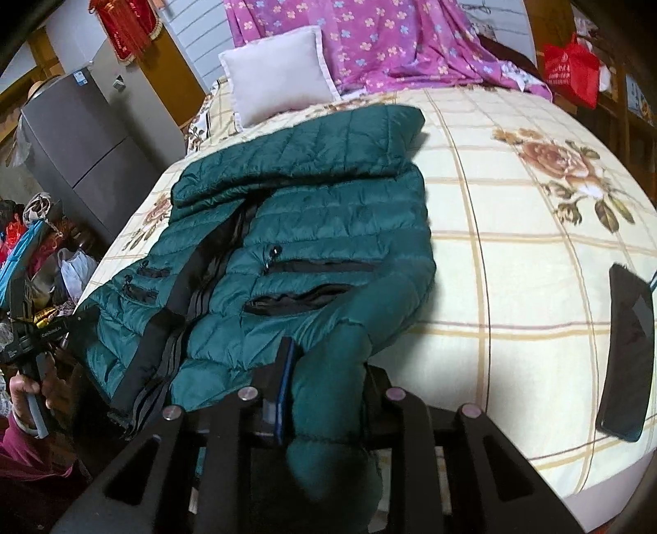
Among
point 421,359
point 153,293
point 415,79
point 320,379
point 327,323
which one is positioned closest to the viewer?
point 320,379

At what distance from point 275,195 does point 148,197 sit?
0.732m

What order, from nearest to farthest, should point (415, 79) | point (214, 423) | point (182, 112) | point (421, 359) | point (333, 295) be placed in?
1. point (214, 423)
2. point (421, 359)
3. point (333, 295)
4. point (415, 79)
5. point (182, 112)

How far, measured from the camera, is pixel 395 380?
162mm

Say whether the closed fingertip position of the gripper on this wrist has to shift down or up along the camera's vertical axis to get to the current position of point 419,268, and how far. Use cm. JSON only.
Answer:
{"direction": "up", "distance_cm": 4.5}

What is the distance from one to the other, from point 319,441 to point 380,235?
174mm

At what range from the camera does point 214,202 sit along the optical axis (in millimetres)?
367

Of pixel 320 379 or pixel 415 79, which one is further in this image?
pixel 415 79

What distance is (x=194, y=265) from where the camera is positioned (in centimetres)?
26.8

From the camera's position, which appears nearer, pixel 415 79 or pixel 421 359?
pixel 421 359

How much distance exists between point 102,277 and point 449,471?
844 millimetres

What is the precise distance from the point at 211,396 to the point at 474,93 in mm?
823

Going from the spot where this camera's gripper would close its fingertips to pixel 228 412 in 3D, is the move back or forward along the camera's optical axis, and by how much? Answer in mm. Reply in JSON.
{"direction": "back", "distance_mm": 62}

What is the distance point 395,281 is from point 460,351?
0.081 m

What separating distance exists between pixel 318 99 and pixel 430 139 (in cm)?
62.6

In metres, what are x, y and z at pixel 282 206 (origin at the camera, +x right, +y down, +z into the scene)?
(-0.041, -0.088, 0.288)

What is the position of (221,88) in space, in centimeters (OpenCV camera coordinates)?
(-47.4, -94.5, 90.2)

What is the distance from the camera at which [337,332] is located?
0.339ft

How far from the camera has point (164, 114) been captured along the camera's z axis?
3.880ft

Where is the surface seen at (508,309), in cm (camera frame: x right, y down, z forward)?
(15.0, 2.3, 15.5)

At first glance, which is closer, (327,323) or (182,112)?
(327,323)

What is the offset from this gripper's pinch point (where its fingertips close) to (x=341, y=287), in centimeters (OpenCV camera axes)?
(1.7, -3.1, 5.8)

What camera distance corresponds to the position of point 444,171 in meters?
0.275

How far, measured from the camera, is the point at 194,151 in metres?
0.968

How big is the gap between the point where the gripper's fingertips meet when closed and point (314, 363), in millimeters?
39

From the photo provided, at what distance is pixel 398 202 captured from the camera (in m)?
0.228

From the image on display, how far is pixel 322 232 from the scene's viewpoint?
233mm
